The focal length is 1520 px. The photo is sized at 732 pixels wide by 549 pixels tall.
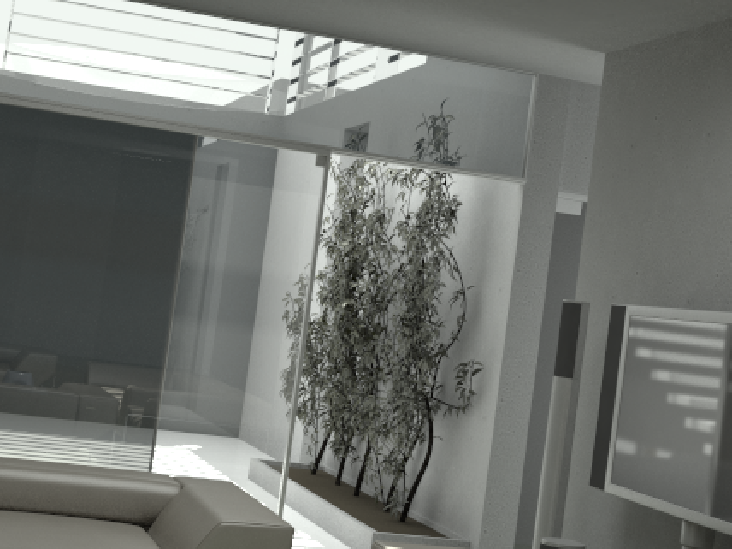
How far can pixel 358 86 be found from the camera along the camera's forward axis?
7896 millimetres

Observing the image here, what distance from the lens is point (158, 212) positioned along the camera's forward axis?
7568 millimetres

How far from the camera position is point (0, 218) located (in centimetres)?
735

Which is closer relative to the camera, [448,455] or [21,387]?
[21,387]

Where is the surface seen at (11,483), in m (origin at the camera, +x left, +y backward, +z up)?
(1.27, -5.44, -0.74)

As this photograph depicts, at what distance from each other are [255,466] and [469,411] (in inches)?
52.8

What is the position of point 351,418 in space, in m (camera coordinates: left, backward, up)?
(0.09, -9.32, -0.88)

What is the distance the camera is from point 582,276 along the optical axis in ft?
24.0

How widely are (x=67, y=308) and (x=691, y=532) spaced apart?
3.31 meters

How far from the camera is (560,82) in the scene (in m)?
8.22

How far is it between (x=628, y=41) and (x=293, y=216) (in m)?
1.92

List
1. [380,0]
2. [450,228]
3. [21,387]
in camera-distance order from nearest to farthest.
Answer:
[380,0] < [21,387] < [450,228]

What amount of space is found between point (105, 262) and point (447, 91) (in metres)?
2.02

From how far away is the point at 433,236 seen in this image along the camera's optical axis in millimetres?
8637

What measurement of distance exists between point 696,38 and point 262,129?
233 centimetres

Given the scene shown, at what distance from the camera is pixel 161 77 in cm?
760

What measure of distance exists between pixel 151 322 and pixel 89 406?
1.67 feet

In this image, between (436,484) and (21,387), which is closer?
(21,387)

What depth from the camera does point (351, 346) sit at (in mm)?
9372

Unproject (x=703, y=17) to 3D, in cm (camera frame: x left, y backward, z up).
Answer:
(-141, -633, 107)

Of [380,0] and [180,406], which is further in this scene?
[180,406]

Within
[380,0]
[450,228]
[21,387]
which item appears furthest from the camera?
[450,228]

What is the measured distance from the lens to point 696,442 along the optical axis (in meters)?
5.64
